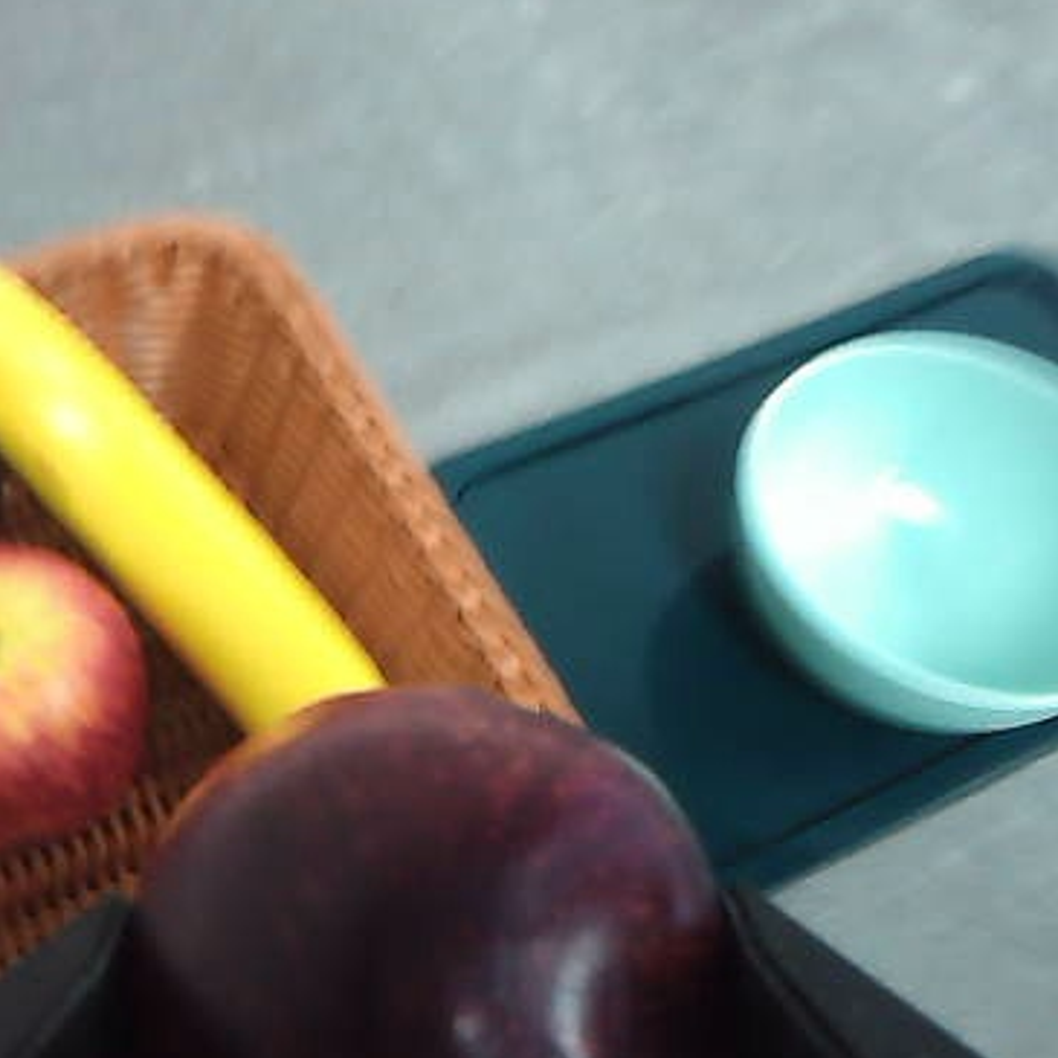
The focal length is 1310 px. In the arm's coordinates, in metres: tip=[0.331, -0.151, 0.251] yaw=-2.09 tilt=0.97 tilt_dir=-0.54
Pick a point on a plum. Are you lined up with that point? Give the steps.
Plum: at (436, 1001)
Where the gripper would land if it went straight down: (443, 930)
Error right in the picture ≈ -0.001 m
Error up in the picture ≈ -0.016 m
Picture right, in the arm's axes = (cos(yaw), sin(yaw)) = (cos(-2.09), sin(-2.09)) = (-0.496, -0.868)
Picture up, in the arm's axes = (-sin(yaw), cos(yaw)) = (0.868, -0.496)
Move = error right * picture right + error up * picture up = -0.001 * (-0.496, -0.868) + (-0.016) * (0.868, -0.496) = (-0.013, 0.009) m
Goal = tip + move = (0.331, -0.151) + (-0.013, 0.009) = (0.318, -0.142) m
Length of the move = sqrt((-0.013)^2 + 0.009^2) = 0.016 m
Lined up (within 0.02 m)? 0.016 < 0.02, so yes
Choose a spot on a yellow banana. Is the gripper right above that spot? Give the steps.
Yellow banana: at (97, 459)
Where the gripper would land if it went straight down: (443, 930)
Error right in the picture ≈ -0.082 m
Error up in the picture ≈ 0.179 m
Picture right, in the arm's axes = (cos(yaw), sin(yaw)) = (cos(-2.09), sin(-2.09)) = (-0.496, -0.868)
Picture up, in the arm's axes = (-sin(yaw), cos(yaw)) = (0.868, -0.496)
Move = error right * picture right + error up * picture up = -0.082 * (-0.496, -0.868) + 0.179 * (0.868, -0.496) = (0.196, -0.018) m
Goal = tip + move = (0.331, -0.151) + (0.196, -0.018) = (0.527, -0.169) m
Length of the move = sqrt(0.196^2 + (-0.018)^2) = 0.197 m
Lined up (within 0.02 m)? 0.197 >= 0.02, so no
